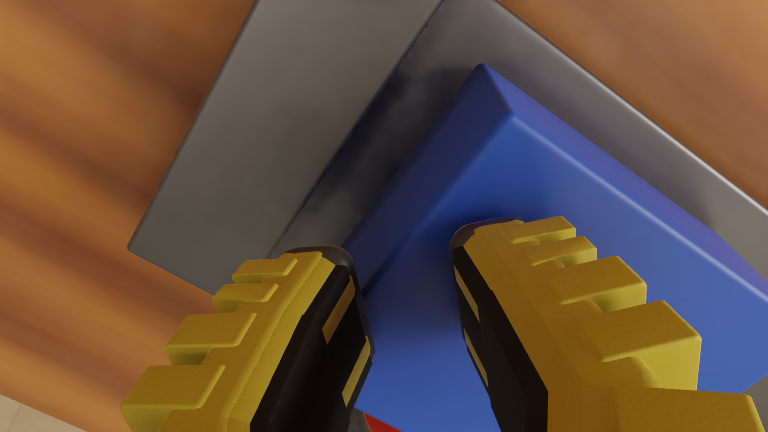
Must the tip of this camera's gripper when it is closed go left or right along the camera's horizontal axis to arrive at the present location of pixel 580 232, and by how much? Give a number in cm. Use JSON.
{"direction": "right", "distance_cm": 3.8}

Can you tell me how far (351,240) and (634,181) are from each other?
8.4 centimetres

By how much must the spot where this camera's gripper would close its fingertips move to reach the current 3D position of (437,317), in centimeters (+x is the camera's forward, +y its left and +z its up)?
(1.6, -0.8, -0.3)

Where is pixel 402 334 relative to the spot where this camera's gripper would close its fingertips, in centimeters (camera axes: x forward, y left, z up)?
(1.9, 0.1, -0.7)

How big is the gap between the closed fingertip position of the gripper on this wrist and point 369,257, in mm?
28

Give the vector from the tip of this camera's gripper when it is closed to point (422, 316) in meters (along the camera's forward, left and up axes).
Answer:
(0.016, -0.004, -0.002)

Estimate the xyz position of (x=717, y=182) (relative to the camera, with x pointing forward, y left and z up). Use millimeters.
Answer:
(168, -105, 11)

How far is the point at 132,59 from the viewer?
172 millimetres

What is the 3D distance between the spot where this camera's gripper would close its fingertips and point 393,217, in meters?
0.033

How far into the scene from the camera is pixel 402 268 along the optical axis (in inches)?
4.94

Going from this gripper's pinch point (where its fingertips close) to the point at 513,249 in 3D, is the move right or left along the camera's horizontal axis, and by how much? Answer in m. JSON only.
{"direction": "right", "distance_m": 0.019}

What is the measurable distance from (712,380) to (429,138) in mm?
98

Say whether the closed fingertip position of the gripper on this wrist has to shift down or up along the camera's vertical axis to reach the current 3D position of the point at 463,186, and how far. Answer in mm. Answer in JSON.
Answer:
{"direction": "up", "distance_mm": 29}

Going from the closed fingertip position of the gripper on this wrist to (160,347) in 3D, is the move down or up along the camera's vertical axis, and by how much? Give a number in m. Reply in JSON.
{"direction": "down", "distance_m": 0.034}

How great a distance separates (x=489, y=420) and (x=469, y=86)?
0.092 m

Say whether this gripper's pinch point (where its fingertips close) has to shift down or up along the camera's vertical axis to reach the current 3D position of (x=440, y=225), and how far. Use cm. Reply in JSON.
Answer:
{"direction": "up", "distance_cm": 2.0}

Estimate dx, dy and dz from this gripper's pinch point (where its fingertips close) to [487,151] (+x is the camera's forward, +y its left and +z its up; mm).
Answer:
(-5, -16, 36)

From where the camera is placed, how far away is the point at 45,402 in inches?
9.72

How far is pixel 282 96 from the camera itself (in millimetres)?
145

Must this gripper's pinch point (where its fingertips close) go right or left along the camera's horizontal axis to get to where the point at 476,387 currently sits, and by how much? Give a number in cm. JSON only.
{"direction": "right", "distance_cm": 1.9}
